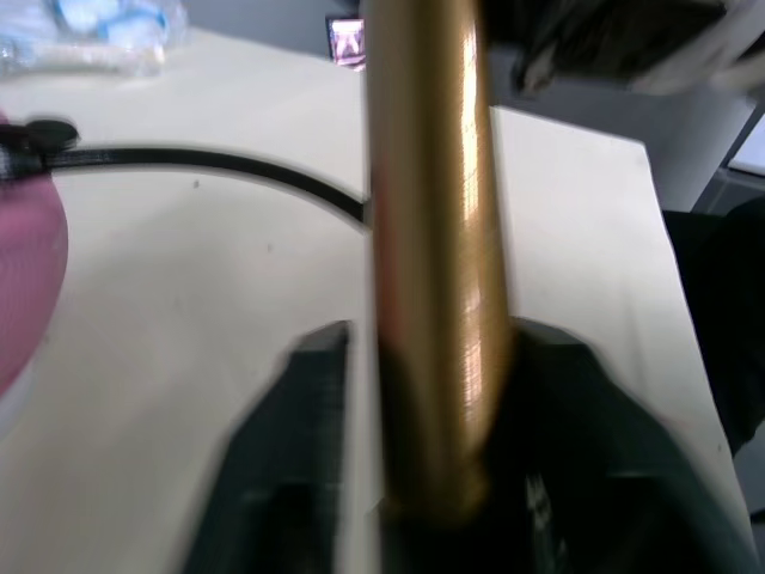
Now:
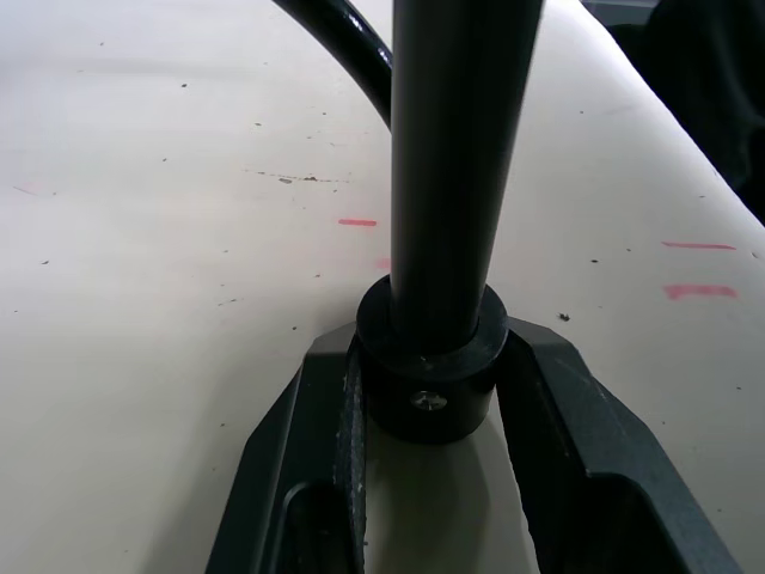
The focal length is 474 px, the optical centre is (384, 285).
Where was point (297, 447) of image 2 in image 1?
on the gripper
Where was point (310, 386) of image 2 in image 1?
on the gripper
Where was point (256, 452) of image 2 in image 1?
on the gripper
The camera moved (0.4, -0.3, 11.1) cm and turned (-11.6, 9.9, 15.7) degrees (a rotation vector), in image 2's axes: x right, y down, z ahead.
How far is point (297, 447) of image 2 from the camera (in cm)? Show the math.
In image 1: it moves with the camera, so can't triangulate
Estimated depth ≈ 6.2 cm
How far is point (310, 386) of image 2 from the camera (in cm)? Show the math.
In image 1: it moves with the camera, so can't triangulate
Estimated depth ≈ 7.0 cm
